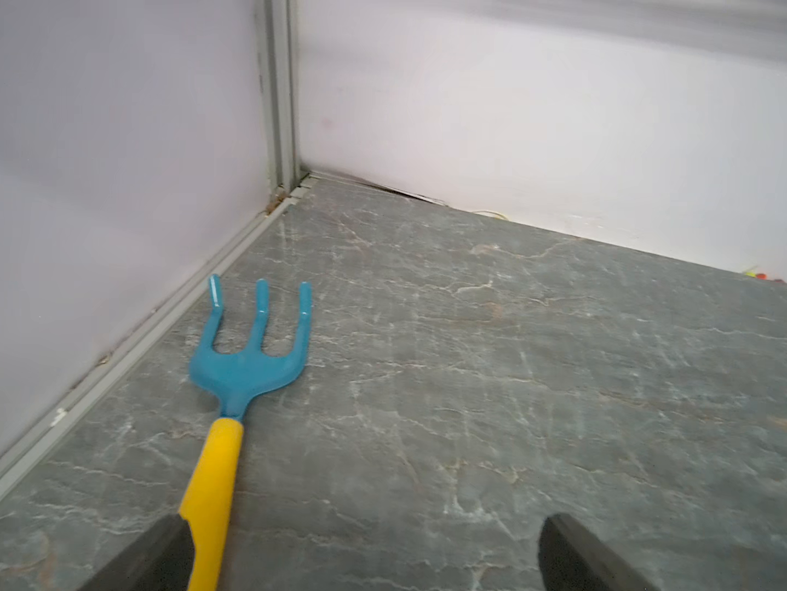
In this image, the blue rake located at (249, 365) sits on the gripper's left.
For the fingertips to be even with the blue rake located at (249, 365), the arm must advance 5.3 inches.
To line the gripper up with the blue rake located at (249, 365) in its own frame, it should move 2.7 inches to the left and 1.6 inches down.
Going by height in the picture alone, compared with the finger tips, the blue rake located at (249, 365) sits higher.
